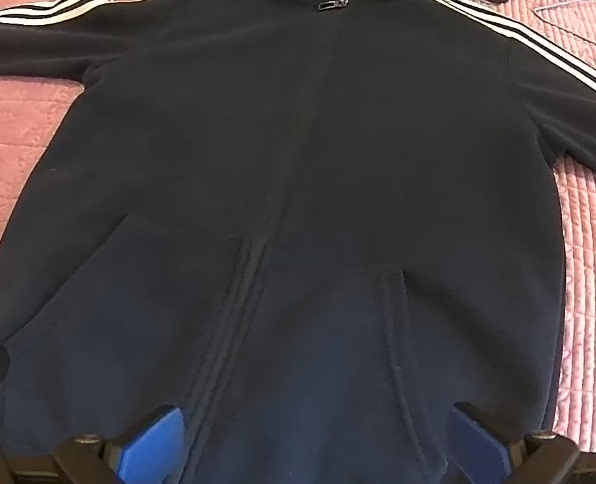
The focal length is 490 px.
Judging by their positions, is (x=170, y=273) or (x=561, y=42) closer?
(x=170, y=273)

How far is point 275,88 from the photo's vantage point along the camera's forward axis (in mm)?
455

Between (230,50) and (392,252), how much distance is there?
11.26 inches

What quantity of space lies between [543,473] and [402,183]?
1.111 ft

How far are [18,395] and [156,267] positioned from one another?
0.151 m

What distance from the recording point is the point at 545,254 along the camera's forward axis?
35.0 cm

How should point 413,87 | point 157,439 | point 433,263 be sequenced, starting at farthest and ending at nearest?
1. point 413,87
2. point 433,263
3. point 157,439

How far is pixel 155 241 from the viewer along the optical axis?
37.3 cm

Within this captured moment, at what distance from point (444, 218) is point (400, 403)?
0.152 metres

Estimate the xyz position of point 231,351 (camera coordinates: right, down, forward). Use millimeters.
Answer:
(-46, 75, 326)

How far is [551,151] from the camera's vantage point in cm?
40.8

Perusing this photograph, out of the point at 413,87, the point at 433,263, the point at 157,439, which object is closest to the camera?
the point at 157,439

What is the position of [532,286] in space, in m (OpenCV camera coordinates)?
(0.178, 0.031, 0.336)

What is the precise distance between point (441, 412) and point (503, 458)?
23.1 cm

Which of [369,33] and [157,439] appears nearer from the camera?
[157,439]

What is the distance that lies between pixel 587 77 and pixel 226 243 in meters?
0.441

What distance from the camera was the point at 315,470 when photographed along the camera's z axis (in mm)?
283

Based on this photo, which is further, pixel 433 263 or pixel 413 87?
pixel 413 87

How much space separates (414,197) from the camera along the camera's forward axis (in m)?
0.384

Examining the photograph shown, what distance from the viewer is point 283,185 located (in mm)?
395

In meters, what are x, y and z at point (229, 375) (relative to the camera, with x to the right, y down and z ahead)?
(-0.047, 0.090, 0.317)

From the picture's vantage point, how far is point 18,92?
19.87 inches

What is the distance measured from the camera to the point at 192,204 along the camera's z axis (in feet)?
1.282
